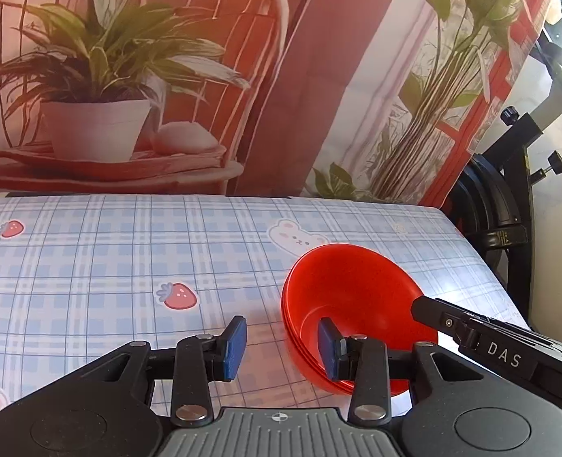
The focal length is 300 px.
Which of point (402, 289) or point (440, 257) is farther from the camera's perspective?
point (440, 257)

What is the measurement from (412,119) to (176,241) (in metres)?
0.390

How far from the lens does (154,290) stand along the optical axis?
195 millimetres

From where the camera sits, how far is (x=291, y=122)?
0.376m

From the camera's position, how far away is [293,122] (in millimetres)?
376

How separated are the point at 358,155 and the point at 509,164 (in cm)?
40.9

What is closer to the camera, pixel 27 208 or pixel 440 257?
pixel 27 208

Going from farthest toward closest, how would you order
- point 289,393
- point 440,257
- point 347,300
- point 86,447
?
point 440,257, point 347,300, point 289,393, point 86,447

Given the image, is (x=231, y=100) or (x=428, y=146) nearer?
(x=231, y=100)

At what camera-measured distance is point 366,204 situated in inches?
14.87

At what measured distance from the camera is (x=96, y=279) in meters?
0.183

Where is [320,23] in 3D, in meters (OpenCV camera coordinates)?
(0.043, -0.231, 0.278)

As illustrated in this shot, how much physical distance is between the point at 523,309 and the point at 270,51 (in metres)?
0.685

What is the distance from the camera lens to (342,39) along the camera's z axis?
30.0 cm

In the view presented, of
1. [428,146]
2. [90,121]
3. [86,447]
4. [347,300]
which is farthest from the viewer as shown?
[428,146]

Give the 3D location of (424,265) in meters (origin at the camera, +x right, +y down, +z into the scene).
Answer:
(0.164, 0.040, 0.315)

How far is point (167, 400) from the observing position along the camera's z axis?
0.143 m

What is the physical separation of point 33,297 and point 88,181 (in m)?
0.203

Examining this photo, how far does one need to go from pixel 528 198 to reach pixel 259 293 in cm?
63.0

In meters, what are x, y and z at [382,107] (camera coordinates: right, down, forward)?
(0.145, -0.176, 0.391)

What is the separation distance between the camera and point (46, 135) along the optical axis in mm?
252

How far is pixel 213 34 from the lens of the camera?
10.09 inches

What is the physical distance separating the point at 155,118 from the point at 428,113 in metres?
0.398
